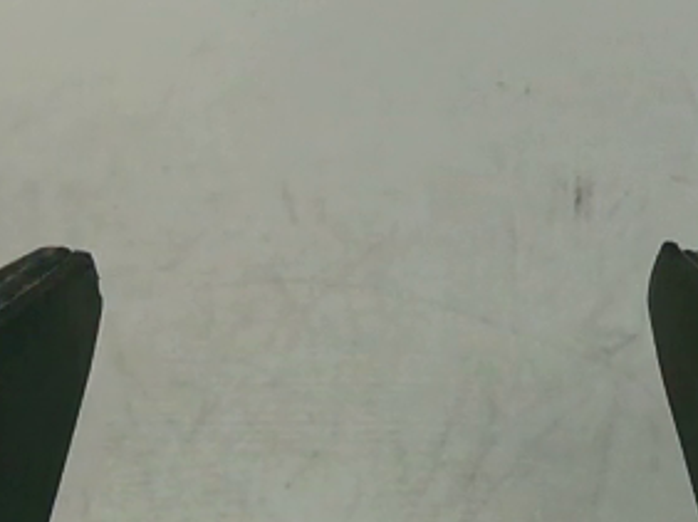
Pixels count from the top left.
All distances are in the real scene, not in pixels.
The distance of the point at 107,45 from the point at 261,342 is about 0.26 meters.
Of the point at 107,45 and the point at 261,342, the camera is closer to the point at 261,342.
Between the point at 231,70 and the point at 110,389, the one closer to the camera is the point at 110,389.
As the crow flies, the point at 528,132 to the point at 110,389 is 0.28 meters.
